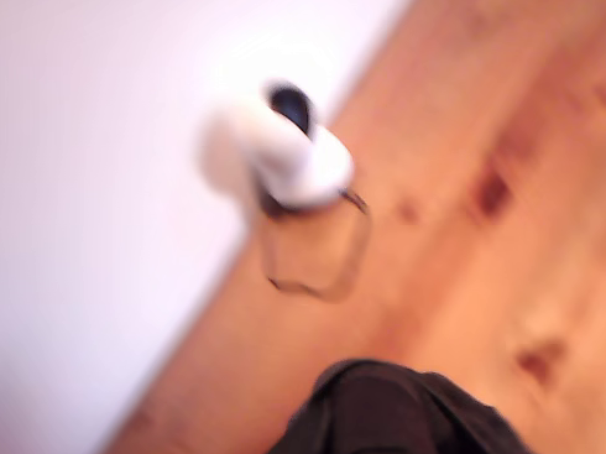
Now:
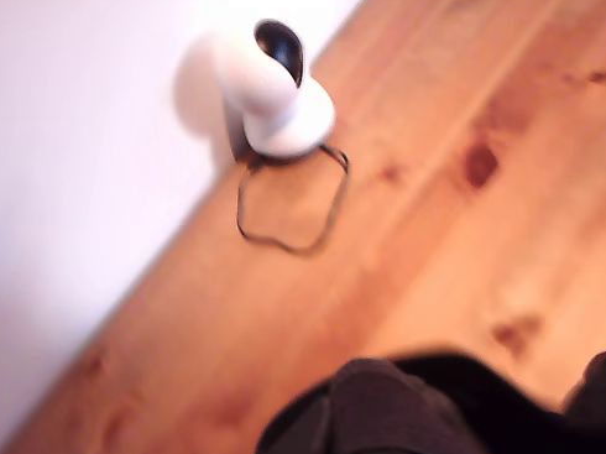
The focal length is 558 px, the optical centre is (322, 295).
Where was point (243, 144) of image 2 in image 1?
[266, 198]
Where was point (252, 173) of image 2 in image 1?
[279, 224]
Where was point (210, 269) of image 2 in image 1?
[245, 318]
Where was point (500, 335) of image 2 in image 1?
[524, 362]
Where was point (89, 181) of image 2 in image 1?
[128, 247]
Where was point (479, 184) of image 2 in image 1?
[493, 215]
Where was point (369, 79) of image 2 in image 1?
[382, 125]
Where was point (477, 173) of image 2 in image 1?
[491, 205]
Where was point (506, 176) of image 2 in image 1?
[519, 204]
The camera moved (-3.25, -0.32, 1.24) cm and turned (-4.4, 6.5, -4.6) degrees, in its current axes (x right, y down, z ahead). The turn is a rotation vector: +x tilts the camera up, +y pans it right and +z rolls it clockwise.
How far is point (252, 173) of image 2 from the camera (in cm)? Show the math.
Match in image 1: (279, 224)
Lens distortion: small
Without the rotation = (279, 224) rotated by (4.4, -6.5, 4.6) degrees = (221, 173)
Disparity in x = 221 - 252 = -31 px
Pixels from centre = 221 - 322 = -101 px
Depth = (focal length × move right - pixels from centre × move ahead) / disparity = (558 × (-3.25) - (-101) × 1.24) / (-31) = (-1813.5 - (-125.24)) / (-31) = -1688.26 / (-31) = 54.5 cm
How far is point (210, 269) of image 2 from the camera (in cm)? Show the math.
Match in image 1: (245, 318)
Lens distortion: small
Without the rotation = (245, 318) rotated by (4.4, -6.5, 4.6) degrees = (179, 266)
Disparity in x = 179 - 210 = -31 px
Pixels from centre = 179 - 322 = -143 px
Depth = (focal length × move right - pixels from centre × move ahead) / disparity = (558 × (-3.25) - (-143) × 1.24) / (-31) = (-1813.5 - (-177.32)) / (-31) = -1636.18 / (-31) = 52.8 cm
